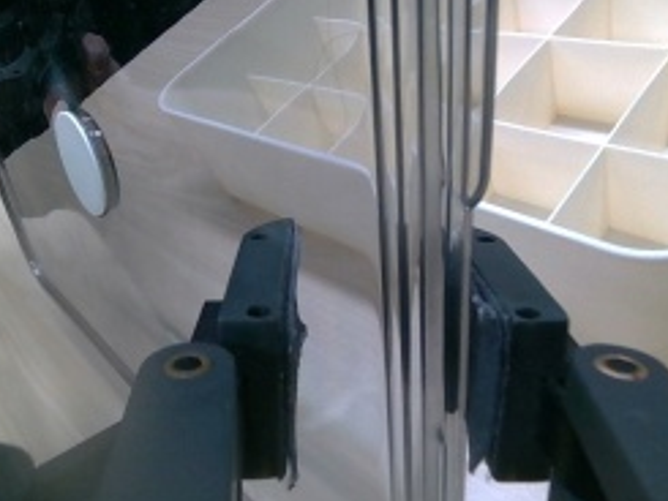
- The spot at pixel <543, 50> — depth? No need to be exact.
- 29 cm
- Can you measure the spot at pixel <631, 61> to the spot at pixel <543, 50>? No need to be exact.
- 4 cm
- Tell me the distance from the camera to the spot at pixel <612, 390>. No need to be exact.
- 7 cm
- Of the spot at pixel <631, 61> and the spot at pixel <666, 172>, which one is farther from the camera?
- The spot at pixel <631, 61>
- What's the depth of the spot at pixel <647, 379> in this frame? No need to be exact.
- 7 cm
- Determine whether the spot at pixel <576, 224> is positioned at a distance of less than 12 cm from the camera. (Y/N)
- N
